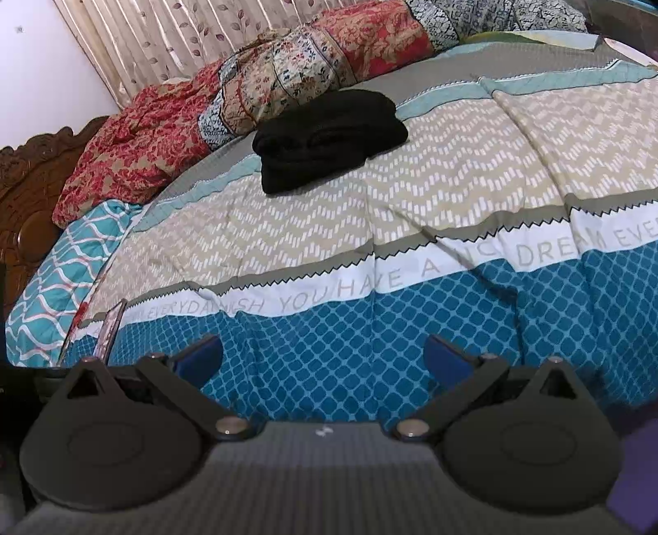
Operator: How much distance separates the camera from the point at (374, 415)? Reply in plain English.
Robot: The range from the camera to the point at (374, 415) is 178 millimetres.
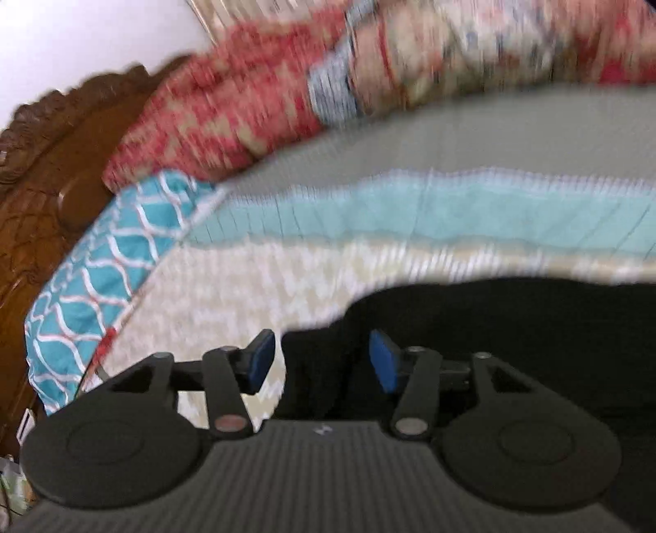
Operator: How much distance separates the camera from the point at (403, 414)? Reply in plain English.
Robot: The range from the camera to the point at (403, 414) is 61 millimetres.
